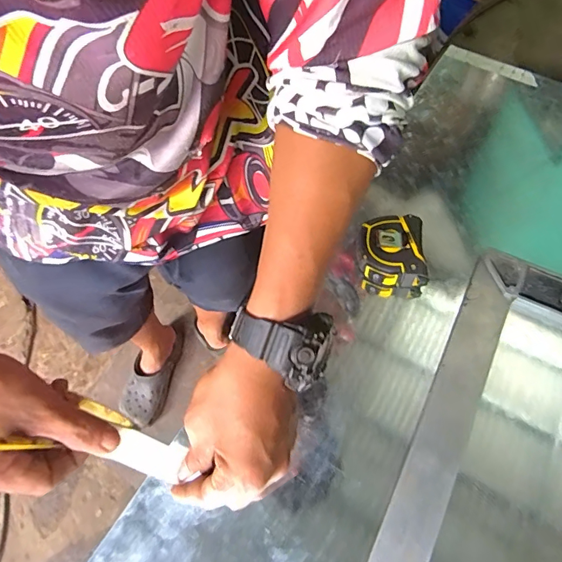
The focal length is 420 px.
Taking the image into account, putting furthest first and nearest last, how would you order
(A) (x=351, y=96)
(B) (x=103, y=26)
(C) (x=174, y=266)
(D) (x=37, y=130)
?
(C) (x=174, y=266), (D) (x=37, y=130), (A) (x=351, y=96), (B) (x=103, y=26)

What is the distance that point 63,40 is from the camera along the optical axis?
22.0cm

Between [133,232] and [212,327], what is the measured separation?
26.19 inches

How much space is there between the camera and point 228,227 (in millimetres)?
591

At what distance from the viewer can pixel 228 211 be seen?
551 mm

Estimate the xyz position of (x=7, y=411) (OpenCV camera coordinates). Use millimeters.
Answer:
(-182, 86, 300)

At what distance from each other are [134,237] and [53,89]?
27.0cm

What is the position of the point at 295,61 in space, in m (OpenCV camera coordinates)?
(0.009, -0.143, 0.267)

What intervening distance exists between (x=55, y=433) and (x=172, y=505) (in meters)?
0.126

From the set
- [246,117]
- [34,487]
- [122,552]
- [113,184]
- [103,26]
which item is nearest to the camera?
[103,26]

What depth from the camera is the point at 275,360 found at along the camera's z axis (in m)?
0.284

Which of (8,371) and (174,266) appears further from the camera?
(174,266)

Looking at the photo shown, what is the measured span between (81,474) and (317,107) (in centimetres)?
121.3

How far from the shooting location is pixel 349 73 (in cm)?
25.2

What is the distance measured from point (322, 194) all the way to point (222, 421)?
0.166 m

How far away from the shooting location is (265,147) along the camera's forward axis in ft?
1.617

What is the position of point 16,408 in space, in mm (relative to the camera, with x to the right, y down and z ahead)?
(-178, 85, 303)

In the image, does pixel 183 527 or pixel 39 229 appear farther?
pixel 39 229

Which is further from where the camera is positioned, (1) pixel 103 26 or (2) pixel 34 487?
(2) pixel 34 487

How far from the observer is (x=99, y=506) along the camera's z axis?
1.130m

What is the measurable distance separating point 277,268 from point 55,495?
1.166 meters

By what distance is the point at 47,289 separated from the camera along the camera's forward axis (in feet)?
2.049

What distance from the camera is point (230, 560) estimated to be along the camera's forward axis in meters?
0.368
